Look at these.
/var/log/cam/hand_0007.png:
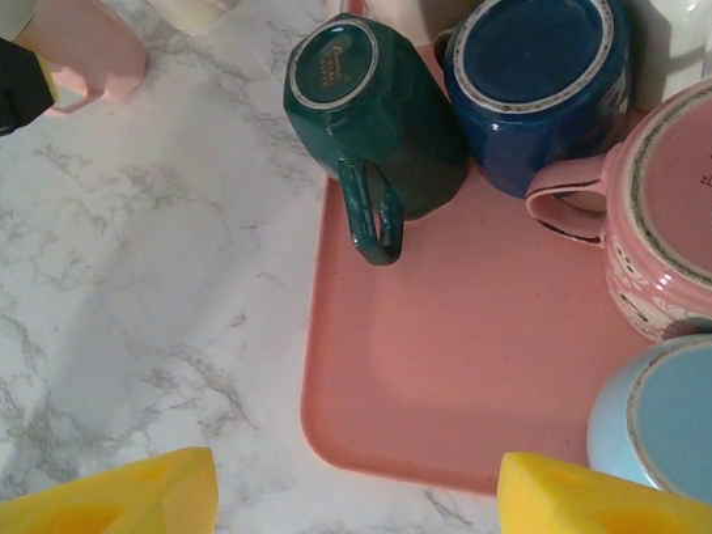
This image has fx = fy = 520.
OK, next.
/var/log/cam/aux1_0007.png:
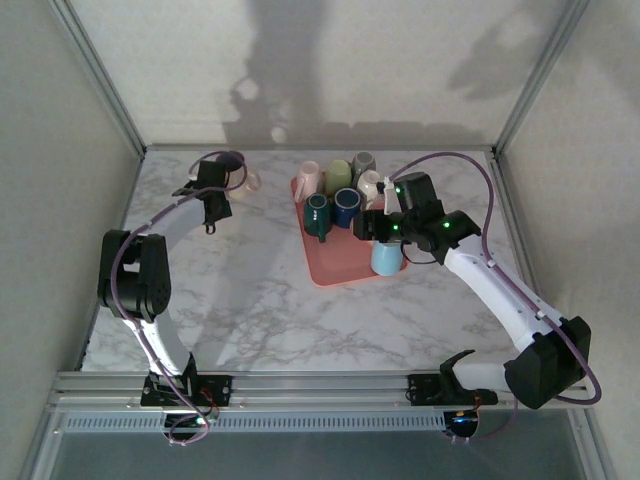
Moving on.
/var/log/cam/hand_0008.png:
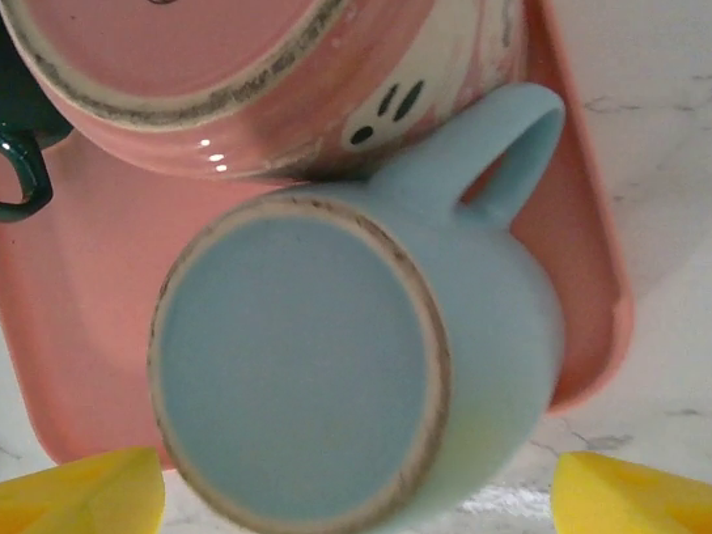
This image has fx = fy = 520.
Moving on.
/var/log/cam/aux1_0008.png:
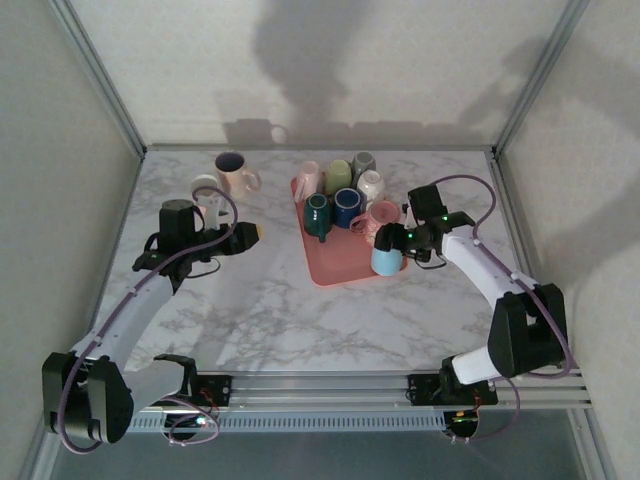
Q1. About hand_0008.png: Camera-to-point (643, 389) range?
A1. around 16.6 cm

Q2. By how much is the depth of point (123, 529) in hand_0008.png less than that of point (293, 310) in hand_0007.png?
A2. 27.8 cm

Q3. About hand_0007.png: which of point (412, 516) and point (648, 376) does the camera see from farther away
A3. point (412, 516)

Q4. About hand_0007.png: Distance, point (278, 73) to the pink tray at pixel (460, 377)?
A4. around 27.7 cm

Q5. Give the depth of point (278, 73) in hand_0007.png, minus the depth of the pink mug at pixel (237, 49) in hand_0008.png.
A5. 34.2 cm

